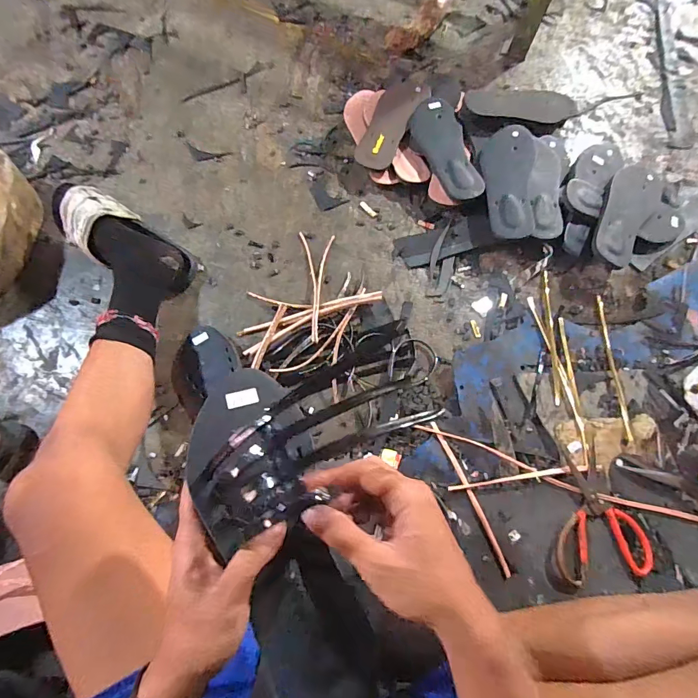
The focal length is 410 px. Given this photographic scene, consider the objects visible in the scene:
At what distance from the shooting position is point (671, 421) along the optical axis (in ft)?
2.168

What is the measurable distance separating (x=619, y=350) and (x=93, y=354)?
0.812 meters

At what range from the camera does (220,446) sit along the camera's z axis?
30.5 centimetres

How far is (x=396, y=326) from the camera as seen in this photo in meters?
0.690

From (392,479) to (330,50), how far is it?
0.992 m

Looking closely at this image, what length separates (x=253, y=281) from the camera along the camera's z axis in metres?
0.706

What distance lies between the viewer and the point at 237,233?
742mm

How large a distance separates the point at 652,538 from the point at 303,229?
2.414 feet

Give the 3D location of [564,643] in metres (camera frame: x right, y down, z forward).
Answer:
(0.188, 0.257, 0.356)

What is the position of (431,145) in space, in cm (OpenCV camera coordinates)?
(16.1, -39.5, 78.8)

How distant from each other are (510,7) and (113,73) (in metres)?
0.934

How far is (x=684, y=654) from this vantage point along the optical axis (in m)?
0.326

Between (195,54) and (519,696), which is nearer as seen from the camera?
(519,696)

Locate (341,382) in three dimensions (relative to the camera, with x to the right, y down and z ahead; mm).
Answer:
(-13, 53, 648)

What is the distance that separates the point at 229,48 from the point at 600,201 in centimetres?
84.0

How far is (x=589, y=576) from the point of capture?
55.0 centimetres

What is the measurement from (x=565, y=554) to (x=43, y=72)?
4.377 feet

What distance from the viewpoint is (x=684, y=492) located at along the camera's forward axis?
2.013 ft

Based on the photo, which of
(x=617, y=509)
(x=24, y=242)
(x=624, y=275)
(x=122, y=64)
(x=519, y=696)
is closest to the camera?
(x=519, y=696)

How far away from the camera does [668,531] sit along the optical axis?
0.598 meters

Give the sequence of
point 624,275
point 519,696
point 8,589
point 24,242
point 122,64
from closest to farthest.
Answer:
point 519,696 < point 8,589 < point 24,242 < point 624,275 < point 122,64

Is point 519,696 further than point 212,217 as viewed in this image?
No

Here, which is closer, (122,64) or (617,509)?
(617,509)
